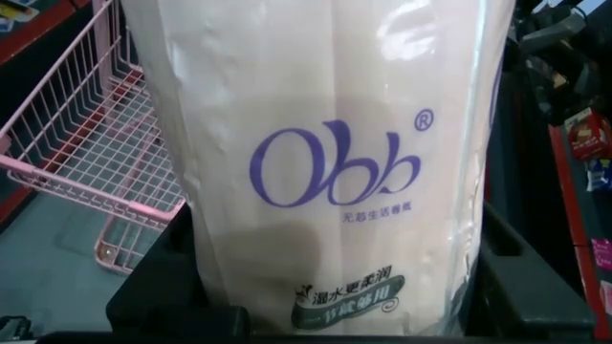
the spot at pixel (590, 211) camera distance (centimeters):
103.0
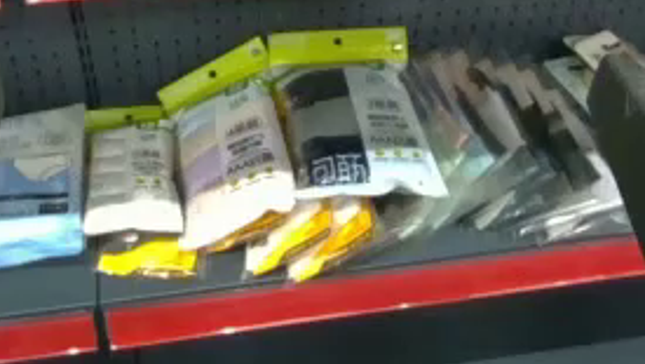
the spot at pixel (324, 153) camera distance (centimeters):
76.8
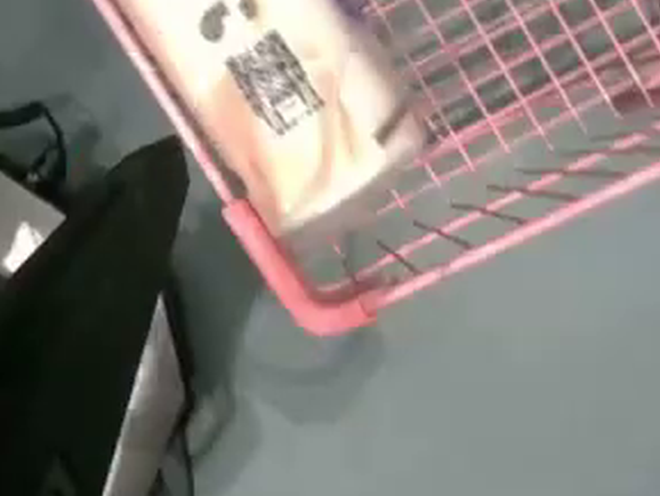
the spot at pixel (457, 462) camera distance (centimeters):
110.5
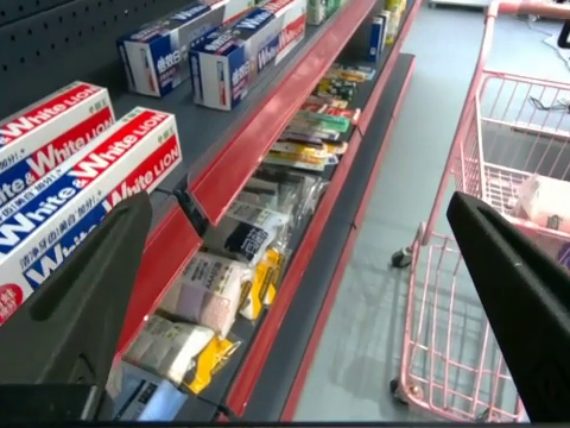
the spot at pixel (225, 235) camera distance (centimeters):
71.3
